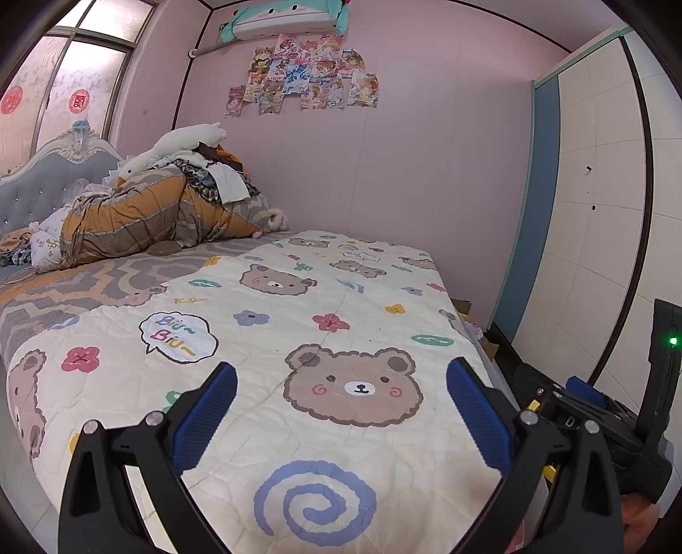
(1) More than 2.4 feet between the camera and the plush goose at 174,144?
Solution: Yep
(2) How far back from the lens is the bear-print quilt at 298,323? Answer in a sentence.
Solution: From the viewpoint of this photo, the bear-print quilt at 298,323 is 1.9 feet away.
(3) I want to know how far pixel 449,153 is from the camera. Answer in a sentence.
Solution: The range from the camera to pixel 449,153 is 5.0 feet.
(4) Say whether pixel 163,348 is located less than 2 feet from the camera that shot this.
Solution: Yep
